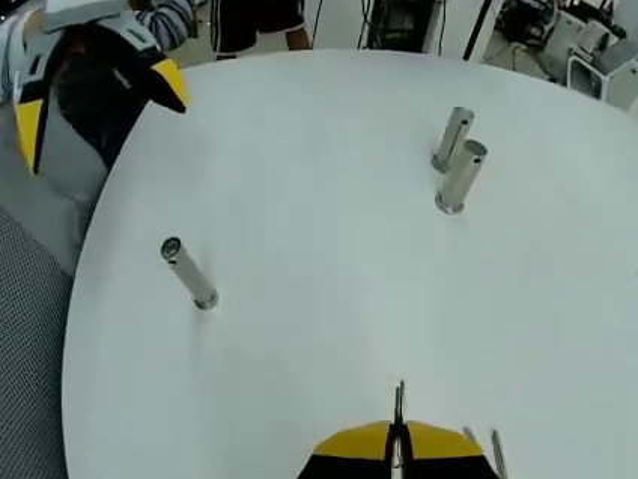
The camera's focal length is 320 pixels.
depth difference (point (170, 231) farther than point (358, 410)): 8 cm.
point (444, 45) z-depth: 162 cm.
point (268, 308) depth: 21 cm.
point (411, 274) distance from viewpoint: 22 cm.
measured depth of point (429, 195): 27 cm.
point (531, 80) camera distance: 47 cm.
